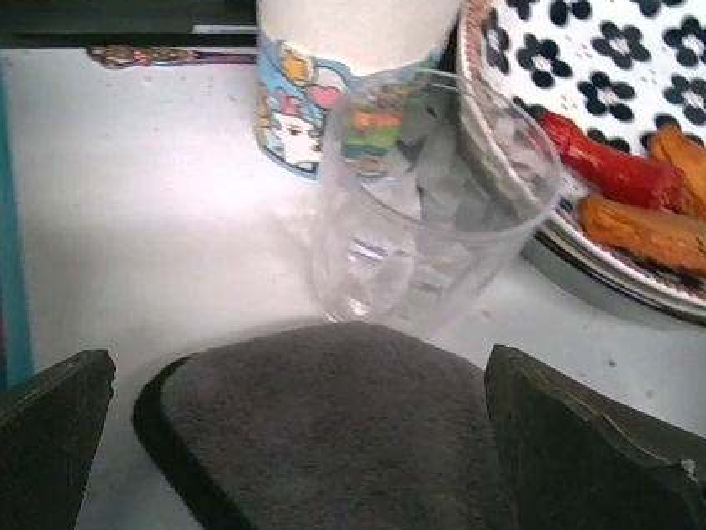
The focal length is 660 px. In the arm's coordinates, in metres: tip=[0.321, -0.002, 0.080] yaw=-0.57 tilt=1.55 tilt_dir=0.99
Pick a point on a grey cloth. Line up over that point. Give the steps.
Grey cloth: pixel (330, 451)
Going straight down, the gripper lands at: (261, 427)
Gap right in the image ~ 0.016 m
Gap up in the image ~ -0.010 m
Image right, in the arm's axes = (cos(yaw), sin(yaw)) = (cos(-0.57), sin(-0.57)) = (0.842, -0.540)
Image up, in the arm's axes = (-sin(yaw), cos(yaw)) = (0.540, 0.842)
Move = gap right * image right + gap up * image up = 0.016 * (0.842, -0.540) + (-0.010) * (0.540, 0.842) = (0.008, -0.017) m
Goal = tip + move = (0.321, -0.002) + (0.008, -0.017) = (0.329, -0.019) m
Length of the move = sqrt(0.008**2 + (-0.017)**2) = 0.019 m
Lined up already (within 0.02 m)? 0.019 < 0.02, so yes
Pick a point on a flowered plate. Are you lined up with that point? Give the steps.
Flowered plate: pixel (627, 19)
Going straight down, the gripper lands at: (261, 427)
Gap right in the image ~ 0.167 m
Gap up in the image ~ 0.216 m
Image right, in the arm's axes = (cos(yaw), sin(yaw)) = (cos(-0.57), sin(-0.57)) = (0.842, -0.540)
Image up, in the arm's axes = (-sin(yaw), cos(yaw)) = (0.540, 0.842)
Move = gap right * image right + gap up * image up = 0.167 * (0.842, -0.540) + 0.216 * (0.540, 0.842) = (0.257, 0.092) m
Goal = tip + move = (0.321, -0.002) + (0.257, 0.092) = (0.578, 0.090) m
Length of the move = sqrt(0.257**2 + 0.092**2) = 0.273 m
Lined up (within 0.02 m)? 0.273 >= 0.02, so no
